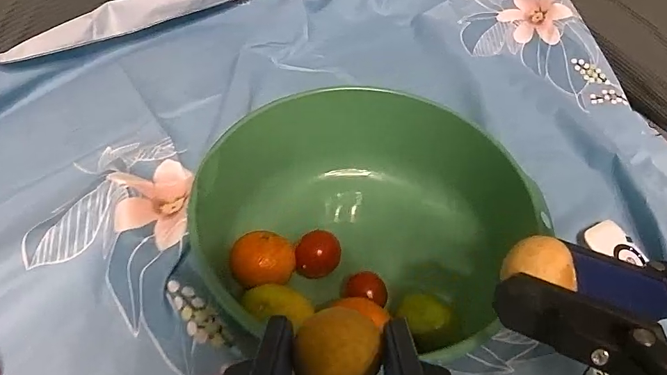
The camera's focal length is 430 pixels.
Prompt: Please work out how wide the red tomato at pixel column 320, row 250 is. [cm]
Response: 2.9cm.

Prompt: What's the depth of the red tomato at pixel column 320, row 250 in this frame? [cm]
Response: 27.1cm.

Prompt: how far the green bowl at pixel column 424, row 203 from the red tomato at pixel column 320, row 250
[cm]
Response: 10.1cm.

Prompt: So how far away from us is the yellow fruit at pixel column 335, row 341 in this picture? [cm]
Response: 10.5cm.

